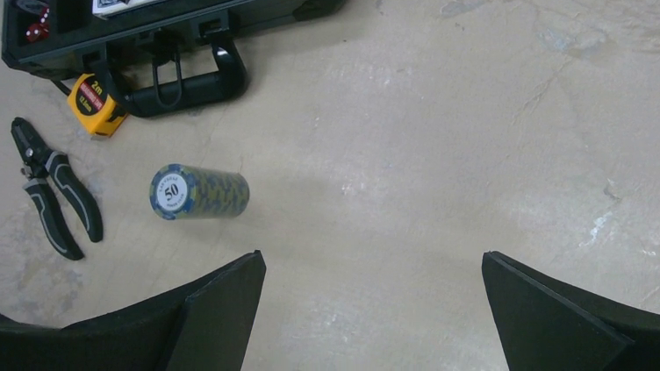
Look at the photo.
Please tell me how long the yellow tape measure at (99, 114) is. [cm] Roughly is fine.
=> 6 centimetres
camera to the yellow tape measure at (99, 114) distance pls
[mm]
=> 354 millimetres
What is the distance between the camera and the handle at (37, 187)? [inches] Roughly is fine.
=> 15 inches
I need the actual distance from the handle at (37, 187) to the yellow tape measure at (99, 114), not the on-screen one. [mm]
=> 109 millimetres
